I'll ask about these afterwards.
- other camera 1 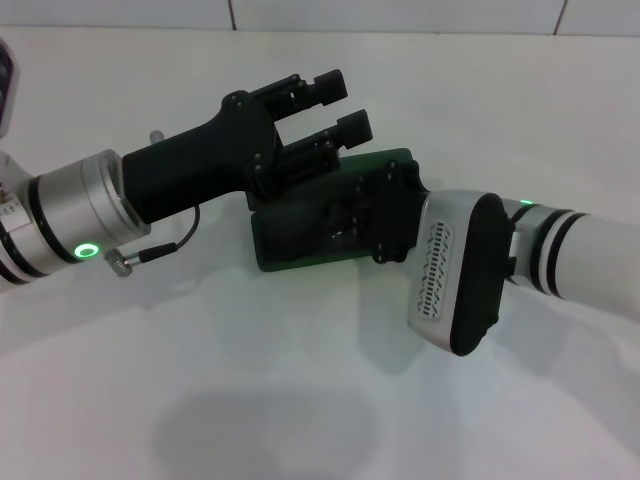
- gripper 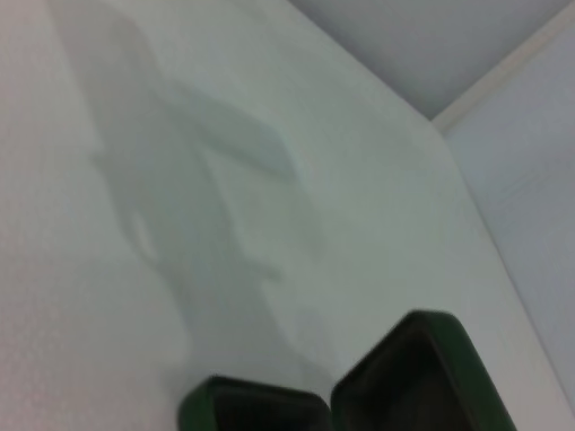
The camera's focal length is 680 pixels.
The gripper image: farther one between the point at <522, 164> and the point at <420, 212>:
point at <522, 164>
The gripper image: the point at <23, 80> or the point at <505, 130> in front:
point at <23, 80>
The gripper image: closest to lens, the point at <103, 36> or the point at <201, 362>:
point at <201, 362>
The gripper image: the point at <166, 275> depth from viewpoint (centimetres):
25
